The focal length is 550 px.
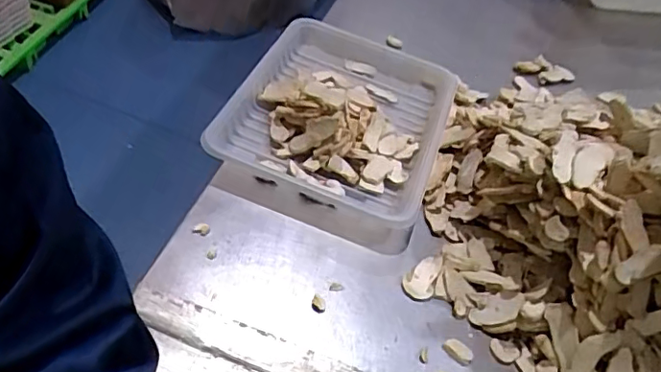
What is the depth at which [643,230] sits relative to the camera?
0.41 metres

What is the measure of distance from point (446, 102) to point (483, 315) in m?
0.25

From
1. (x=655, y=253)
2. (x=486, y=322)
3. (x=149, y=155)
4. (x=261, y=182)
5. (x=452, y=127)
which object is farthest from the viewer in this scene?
(x=149, y=155)

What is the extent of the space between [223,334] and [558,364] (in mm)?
257

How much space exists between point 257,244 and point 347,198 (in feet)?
0.31

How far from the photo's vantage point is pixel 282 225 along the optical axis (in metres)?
0.49

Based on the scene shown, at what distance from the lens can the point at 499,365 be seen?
437 millimetres

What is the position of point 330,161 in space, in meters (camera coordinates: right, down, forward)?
(0.000, -0.023, 0.525)

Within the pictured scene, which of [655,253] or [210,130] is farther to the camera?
[210,130]

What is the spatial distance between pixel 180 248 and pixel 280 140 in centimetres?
15.4

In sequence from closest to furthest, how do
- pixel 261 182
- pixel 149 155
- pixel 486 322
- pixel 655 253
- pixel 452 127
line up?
pixel 655 253 → pixel 486 322 → pixel 261 182 → pixel 452 127 → pixel 149 155

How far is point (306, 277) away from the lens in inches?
17.96

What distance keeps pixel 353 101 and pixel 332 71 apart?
80 millimetres

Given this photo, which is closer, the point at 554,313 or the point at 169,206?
the point at 554,313

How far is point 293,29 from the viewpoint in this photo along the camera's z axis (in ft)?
2.19

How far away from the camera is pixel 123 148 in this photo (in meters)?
1.73

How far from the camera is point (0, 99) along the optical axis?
0.866 ft

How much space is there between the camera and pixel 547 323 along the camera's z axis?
17.28 inches

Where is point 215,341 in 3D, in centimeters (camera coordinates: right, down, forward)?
(-8.5, 11.5, 40.2)

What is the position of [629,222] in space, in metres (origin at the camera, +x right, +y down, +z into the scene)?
(0.217, 0.027, 0.407)

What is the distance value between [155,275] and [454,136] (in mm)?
329

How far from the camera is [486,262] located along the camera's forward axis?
492mm

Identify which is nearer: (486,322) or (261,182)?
(486,322)
